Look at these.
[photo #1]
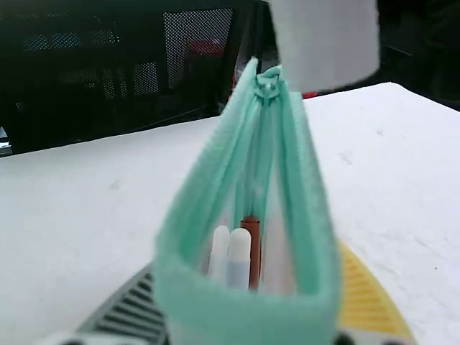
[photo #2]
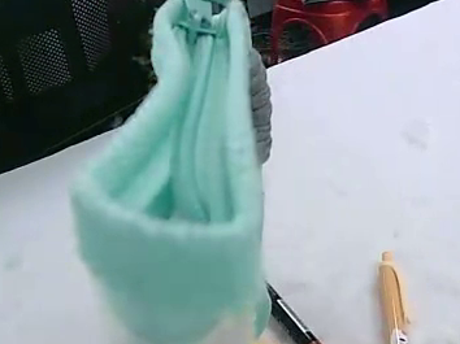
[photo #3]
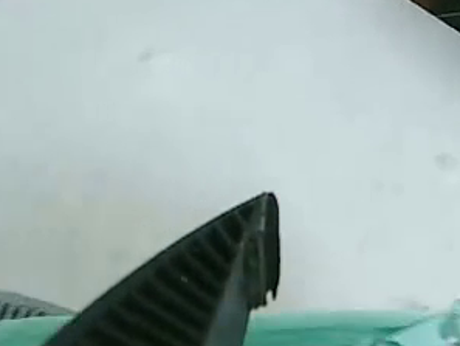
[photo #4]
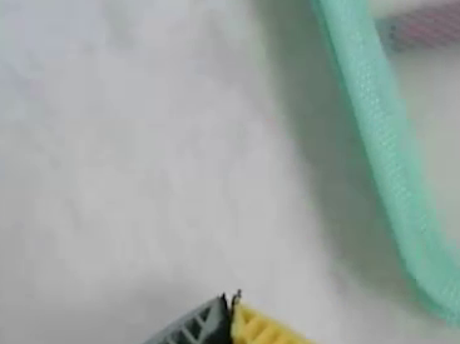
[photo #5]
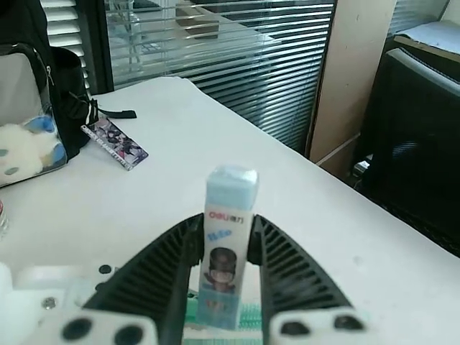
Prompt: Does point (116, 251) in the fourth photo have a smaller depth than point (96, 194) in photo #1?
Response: Yes.

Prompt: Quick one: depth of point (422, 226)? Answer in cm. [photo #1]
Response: 36.9 cm.

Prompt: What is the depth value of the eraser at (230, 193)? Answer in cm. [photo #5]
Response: 12.6 cm.

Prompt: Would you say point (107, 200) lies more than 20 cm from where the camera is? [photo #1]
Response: Yes.

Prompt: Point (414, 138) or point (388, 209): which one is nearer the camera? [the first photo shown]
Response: Point (388, 209).

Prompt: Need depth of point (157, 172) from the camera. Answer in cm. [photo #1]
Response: 41.6 cm.

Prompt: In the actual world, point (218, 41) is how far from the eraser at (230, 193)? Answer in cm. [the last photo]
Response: 81.9 cm.

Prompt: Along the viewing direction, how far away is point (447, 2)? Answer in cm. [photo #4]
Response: 17.7 cm.

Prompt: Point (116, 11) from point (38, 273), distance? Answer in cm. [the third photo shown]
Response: 21.7 cm.

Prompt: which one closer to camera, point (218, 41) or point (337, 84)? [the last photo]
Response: Point (218, 41).

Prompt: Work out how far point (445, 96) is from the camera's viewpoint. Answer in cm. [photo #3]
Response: 51.3 cm.

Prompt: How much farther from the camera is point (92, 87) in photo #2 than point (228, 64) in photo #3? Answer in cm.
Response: 18.2 cm.

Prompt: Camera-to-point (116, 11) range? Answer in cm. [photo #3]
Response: 53.8 cm.

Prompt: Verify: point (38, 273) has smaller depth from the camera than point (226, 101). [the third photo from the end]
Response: Yes.

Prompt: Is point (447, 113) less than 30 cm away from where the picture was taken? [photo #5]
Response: No.

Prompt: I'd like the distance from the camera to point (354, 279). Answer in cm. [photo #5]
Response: 41.8 cm.

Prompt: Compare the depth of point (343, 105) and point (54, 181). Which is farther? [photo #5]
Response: Point (343, 105).

